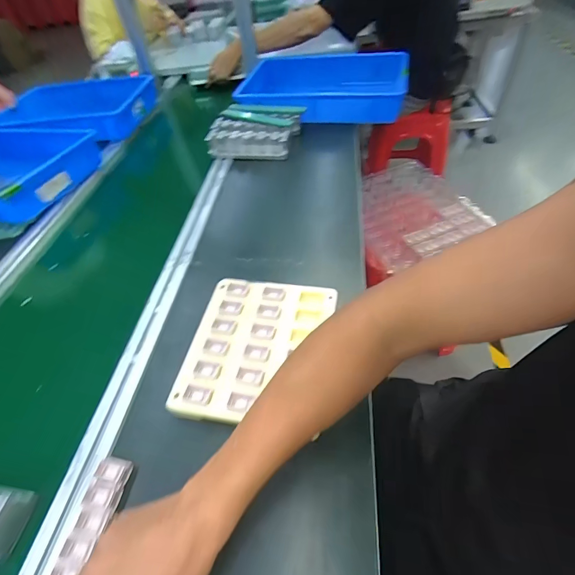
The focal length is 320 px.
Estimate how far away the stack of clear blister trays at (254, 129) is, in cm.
79.7
